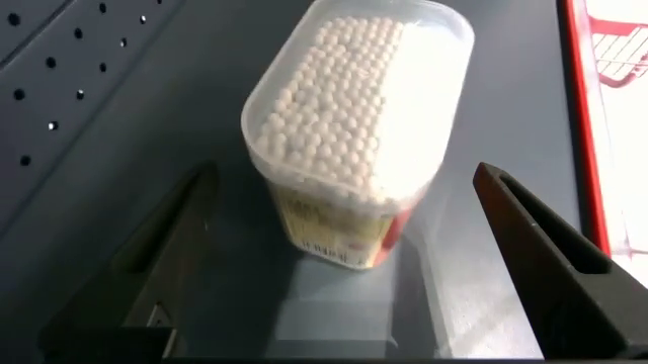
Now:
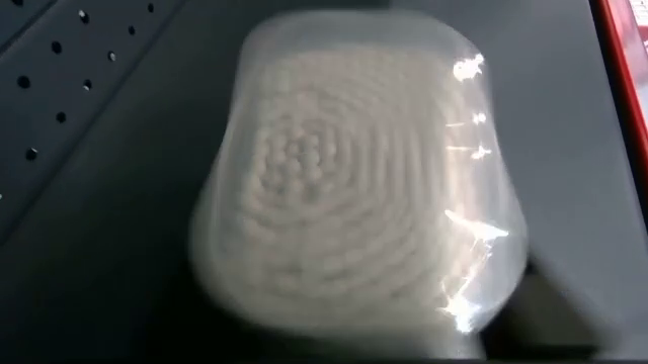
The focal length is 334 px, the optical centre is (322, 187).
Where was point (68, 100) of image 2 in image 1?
[107, 55]
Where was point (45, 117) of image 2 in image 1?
[89, 67]
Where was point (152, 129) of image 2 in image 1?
[176, 83]
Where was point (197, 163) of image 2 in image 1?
[215, 110]
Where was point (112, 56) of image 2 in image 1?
[144, 19]
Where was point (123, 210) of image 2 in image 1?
[153, 146]
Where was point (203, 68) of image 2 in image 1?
[219, 34]
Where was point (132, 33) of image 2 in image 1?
[158, 3]
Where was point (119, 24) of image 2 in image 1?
out of view
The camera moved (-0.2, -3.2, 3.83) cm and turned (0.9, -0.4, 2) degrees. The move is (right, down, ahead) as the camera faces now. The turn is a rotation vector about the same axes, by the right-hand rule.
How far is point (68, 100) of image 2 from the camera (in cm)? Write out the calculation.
Same point in image 1: (107, 55)
Lens distortion: small
With the camera's turn undone = (107, 55) rotated by (-0.9, 0.4, -2) degrees = (107, 69)
Disparity in x = 107 - 68 = 39 px
Pixels from centre = 107 - 322 = -215 px
Depth = (focal length * move right - pixels from centre * move ahead) / disparity = (334 * (-0.2) - (-215) * 3.83) / 39 = (-66.8 - (-823.45)) / 39 = 756.65 / 39 = 19.4 cm
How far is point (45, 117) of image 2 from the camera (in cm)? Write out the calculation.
Same point in image 1: (89, 67)
Lens distortion: small
With the camera's turn undone = (89, 67) rotated by (-0.9, 0.4, -2) degrees = (90, 82)
Disparity in x = 90 - 45 = 45 px
Pixels from centre = 90 - 322 = -232 px
Depth = (focal length * move right - pixels from centre * move ahead) / disparity = (334 * (-0.2) - (-232) * 3.83) / 45 = (-66.8 - (-888.56)) / 45 = 821.76 / 45 = 18.3 cm
